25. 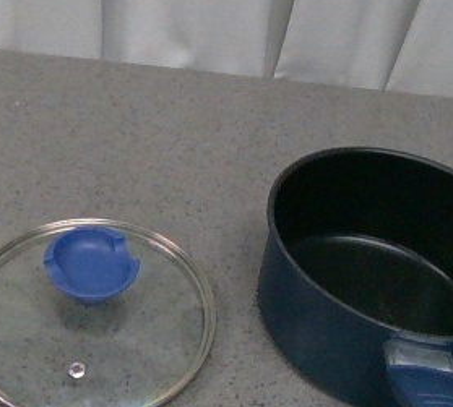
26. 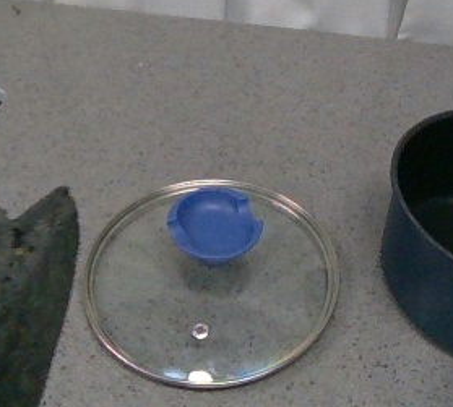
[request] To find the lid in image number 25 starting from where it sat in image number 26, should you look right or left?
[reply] left
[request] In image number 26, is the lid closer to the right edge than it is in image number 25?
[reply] yes
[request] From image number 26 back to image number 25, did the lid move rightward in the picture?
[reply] no
